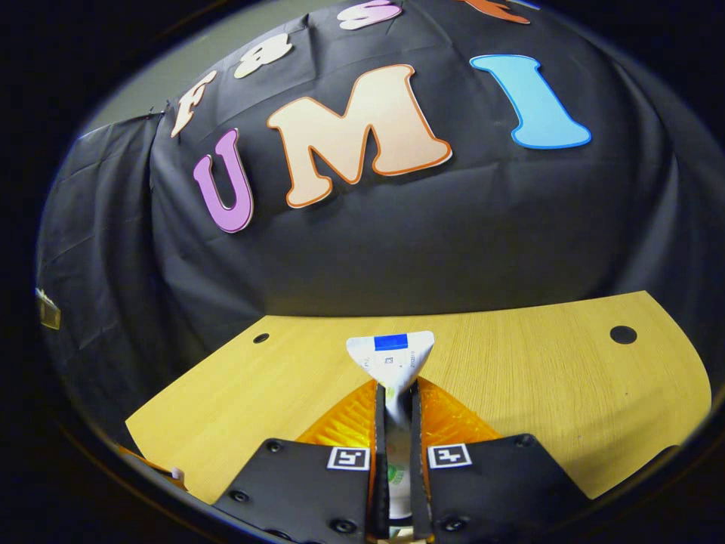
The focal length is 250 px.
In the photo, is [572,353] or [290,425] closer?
[572,353]

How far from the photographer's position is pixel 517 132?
0.977 ft

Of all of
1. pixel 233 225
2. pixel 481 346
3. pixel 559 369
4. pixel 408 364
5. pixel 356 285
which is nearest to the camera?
pixel 408 364

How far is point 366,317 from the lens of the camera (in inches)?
22.01

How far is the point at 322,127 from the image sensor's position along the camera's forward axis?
1.446ft

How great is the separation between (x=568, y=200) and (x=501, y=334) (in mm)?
302

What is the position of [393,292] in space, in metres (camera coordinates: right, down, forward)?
(0.065, 0.048, 0.510)

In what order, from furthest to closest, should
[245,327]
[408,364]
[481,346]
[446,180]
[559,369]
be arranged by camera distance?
[245,327] → [446,180] → [481,346] → [559,369] → [408,364]

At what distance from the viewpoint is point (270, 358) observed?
48.7 cm

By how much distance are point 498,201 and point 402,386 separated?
15.43 inches

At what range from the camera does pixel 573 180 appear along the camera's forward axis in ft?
0.912

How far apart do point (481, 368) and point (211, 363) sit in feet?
2.141

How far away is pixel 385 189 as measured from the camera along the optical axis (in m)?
0.440

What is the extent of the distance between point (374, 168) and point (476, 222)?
0.744ft

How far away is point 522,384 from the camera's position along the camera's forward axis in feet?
0.728

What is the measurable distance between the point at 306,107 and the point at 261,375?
67.0 cm

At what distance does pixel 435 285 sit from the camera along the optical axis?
46.7 cm

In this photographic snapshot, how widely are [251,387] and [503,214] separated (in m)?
0.599

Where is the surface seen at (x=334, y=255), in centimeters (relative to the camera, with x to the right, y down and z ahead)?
(-6.2, -4.1, 53.4)

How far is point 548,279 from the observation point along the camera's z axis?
36.1 centimetres

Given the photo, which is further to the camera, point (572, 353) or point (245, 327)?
point (245, 327)

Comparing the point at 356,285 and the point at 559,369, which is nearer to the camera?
the point at 559,369

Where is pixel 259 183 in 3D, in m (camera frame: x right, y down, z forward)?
(-0.269, -0.252, 0.539)
